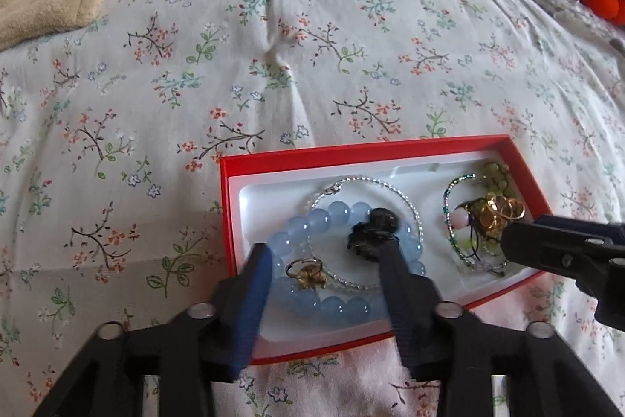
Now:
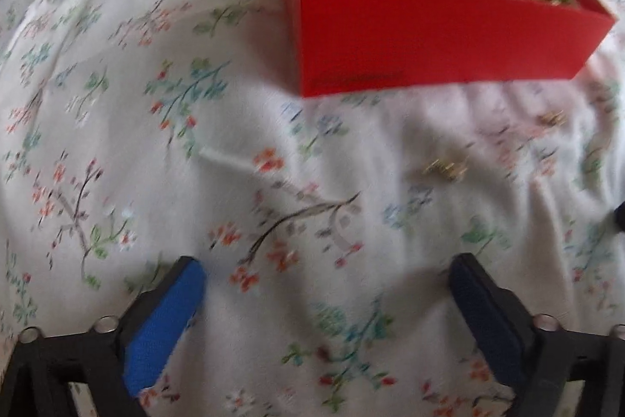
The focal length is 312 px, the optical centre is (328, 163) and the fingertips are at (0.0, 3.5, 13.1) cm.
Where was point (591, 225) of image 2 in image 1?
out of view
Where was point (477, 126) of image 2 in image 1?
[404, 381]
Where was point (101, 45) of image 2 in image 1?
[58, 255]
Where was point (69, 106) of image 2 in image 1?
[41, 316]
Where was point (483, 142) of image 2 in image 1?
[407, 396]
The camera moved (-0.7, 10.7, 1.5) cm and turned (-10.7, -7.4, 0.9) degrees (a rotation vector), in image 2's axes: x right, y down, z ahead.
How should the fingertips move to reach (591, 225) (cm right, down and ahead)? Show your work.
Match in image 1: out of view, so can't triangulate
Depth ≈ 11.1 cm
Right of the camera ≈ 13.1 cm
Down from the camera ≈ 3.1 cm
Offset = (right, down, depth) - fingertips = (13.1, 3.1, 11.1) - (0.0, 3.5, 13.1) = (13.1, -0.4, -2.0) cm
Would closing now pinch that exact spot? no
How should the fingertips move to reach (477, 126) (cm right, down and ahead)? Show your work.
Match in image 1: (404, 381)
Lens distortion: too large to triangulate
Depth ≈ 13.2 cm
Right of the camera ≈ 6.9 cm
Down from the camera ≈ -1.7 cm
Offset = (right, down, depth) - fingertips = (6.9, -1.7, 13.2) - (0.0, 3.5, 13.1) = (6.9, -5.2, 0.1) cm
Would closing now pinch that exact spot? no
